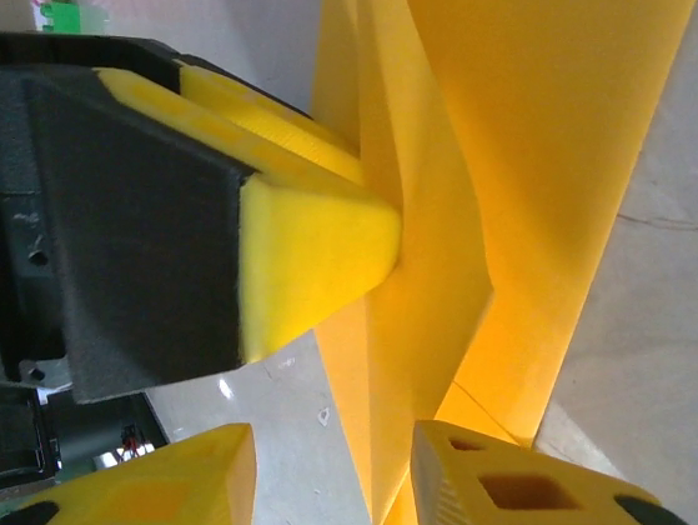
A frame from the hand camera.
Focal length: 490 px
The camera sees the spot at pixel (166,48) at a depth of 12.6 cm.
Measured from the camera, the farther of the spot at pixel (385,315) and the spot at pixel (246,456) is the spot at pixel (385,315).
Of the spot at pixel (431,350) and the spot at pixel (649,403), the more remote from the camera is the spot at pixel (431,350).
